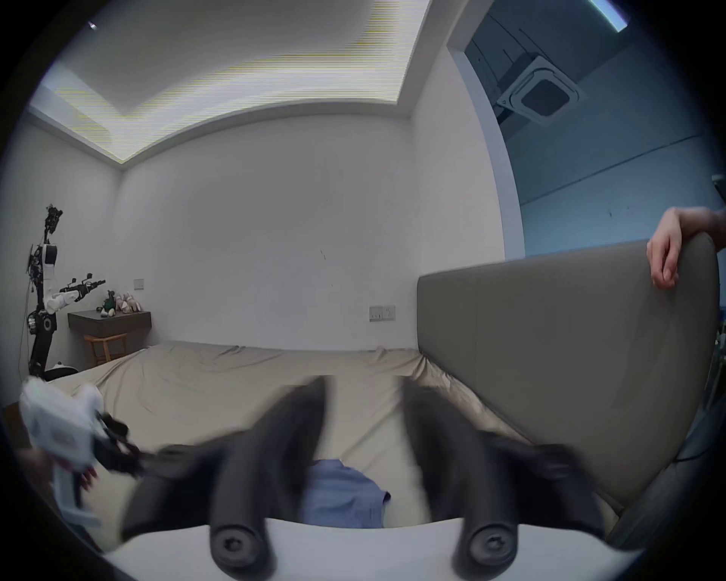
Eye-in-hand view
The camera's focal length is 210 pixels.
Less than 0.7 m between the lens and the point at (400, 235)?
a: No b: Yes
a
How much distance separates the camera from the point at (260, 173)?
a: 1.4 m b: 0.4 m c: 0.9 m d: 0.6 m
a
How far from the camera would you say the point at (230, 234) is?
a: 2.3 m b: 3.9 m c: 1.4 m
c
